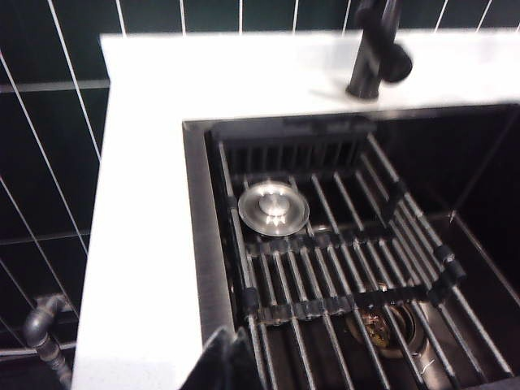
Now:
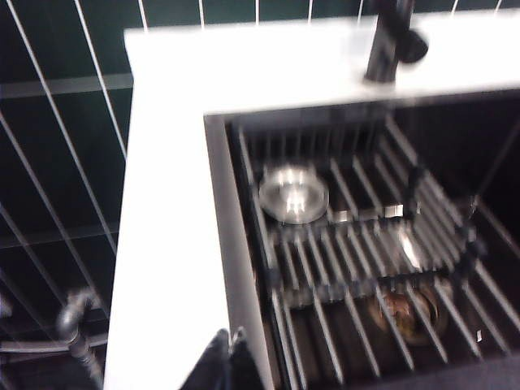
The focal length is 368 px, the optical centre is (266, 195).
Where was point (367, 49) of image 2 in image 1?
[351, 63]
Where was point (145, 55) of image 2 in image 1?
[123, 57]
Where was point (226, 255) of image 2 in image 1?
[201, 273]
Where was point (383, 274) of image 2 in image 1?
[362, 290]
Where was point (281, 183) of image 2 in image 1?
[261, 194]
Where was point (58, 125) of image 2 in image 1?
[29, 126]
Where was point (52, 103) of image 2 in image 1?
[24, 103]
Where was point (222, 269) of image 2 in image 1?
[196, 288]
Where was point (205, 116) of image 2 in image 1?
[184, 123]
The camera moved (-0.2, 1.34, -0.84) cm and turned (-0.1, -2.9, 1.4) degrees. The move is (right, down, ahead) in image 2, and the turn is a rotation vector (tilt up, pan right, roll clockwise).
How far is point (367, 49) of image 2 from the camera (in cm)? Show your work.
Match in image 1: (351, 63)
Lens distortion: small
Corrected for the turn = (351, 63) rotated by (0.1, 2.9, -1.4) degrees = (368, 58)
Disparity in y = 58 - 49 = 9 px, too small to triangulate
Estimated depth ≈ 57.3 cm
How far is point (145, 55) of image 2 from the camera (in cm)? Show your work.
Match in image 1: (123, 57)
Lens distortion: small
Corrected for the turn = (123, 57) rotated by (0.1, 2.9, -1.4) degrees = (141, 62)
Disparity in y = 62 - 55 = 7 px, too small to triangulate
Estimated depth ≈ 52.1 cm
